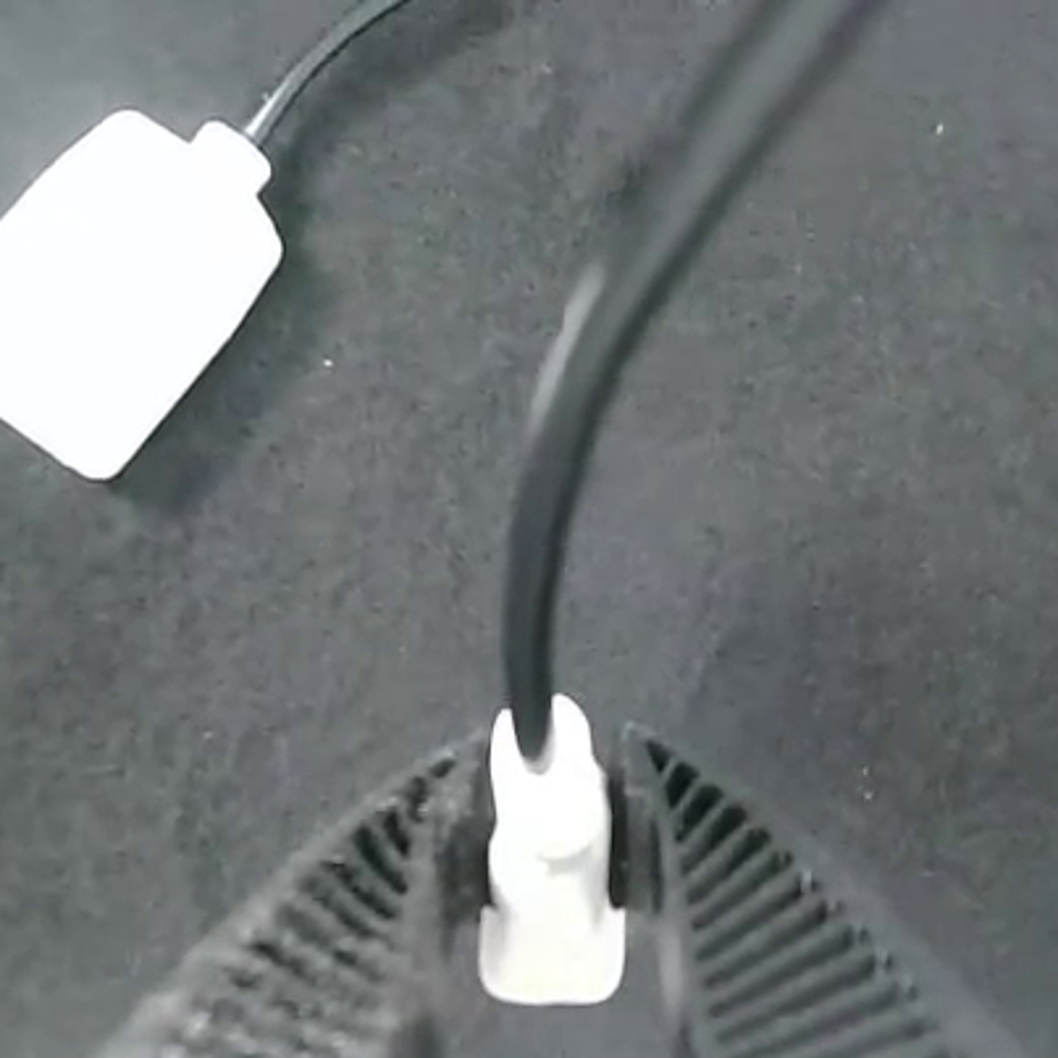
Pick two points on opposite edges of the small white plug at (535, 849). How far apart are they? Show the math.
Real span: about 1.2 cm
Edges: (489, 849), (607, 849)
Span in the image = 607 - 489 = 118 px
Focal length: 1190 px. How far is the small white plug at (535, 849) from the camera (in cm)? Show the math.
Distance = focal length * real span / span in the image = 1190 * 1.2 / 118 = 12.1 cm
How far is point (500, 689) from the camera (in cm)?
18.1
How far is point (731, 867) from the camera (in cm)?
10.8
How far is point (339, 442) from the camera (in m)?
0.187
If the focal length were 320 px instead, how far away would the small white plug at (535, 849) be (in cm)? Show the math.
Distance = focal length * real span / span in the image = 320 * 1.2 / 118 = 3.3 cm
